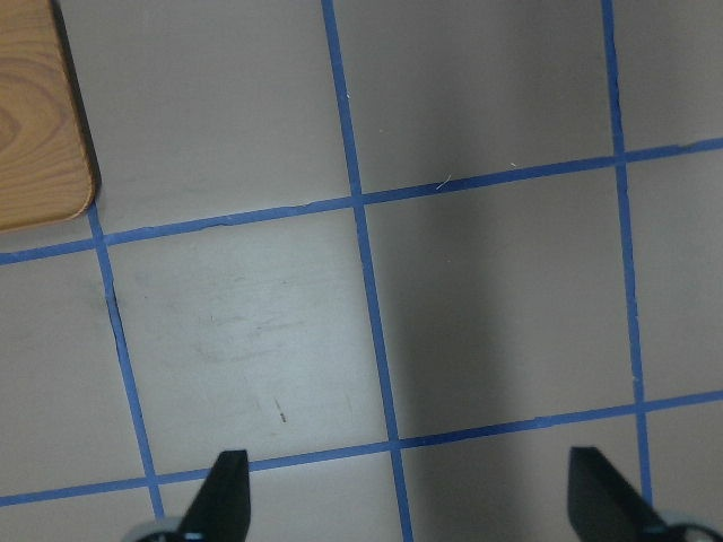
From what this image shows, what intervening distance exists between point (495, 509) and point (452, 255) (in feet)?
0.848

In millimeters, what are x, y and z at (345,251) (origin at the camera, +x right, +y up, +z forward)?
(-20, 17, 483)

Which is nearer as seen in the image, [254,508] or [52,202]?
[52,202]

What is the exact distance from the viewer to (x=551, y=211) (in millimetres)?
479

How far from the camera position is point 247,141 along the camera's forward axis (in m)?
0.469

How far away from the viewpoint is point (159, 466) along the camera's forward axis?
51.1 cm

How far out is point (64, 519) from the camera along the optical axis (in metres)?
0.518

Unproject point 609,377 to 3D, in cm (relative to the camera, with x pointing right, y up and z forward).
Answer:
(23.3, -10.3, 50.0)

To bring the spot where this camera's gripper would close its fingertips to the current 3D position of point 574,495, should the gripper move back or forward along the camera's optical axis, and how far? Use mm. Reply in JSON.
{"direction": "back", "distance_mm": 18}

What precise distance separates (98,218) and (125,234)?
28 millimetres

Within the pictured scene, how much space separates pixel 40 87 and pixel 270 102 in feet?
0.668

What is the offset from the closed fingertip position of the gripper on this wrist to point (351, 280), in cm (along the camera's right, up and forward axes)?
(-2.5, 4.9, 32.6)

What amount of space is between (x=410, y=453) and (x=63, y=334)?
0.350 meters

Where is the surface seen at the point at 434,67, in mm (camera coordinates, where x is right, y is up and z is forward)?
(60, 179, 461)

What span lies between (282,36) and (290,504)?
0.440 m

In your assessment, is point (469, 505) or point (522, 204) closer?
point (522, 204)

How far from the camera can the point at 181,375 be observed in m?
0.498

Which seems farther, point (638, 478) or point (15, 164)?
point (638, 478)

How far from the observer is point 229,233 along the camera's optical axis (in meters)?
0.480

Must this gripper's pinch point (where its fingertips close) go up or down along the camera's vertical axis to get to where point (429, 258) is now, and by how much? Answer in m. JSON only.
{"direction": "up", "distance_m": 0.070}

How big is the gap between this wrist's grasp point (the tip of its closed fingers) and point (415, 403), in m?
0.352

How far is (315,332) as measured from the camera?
49.3 centimetres

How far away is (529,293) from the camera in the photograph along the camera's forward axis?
0.489 metres

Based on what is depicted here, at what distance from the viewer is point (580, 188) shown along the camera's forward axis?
18.74 inches

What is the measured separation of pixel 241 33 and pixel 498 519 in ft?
1.707
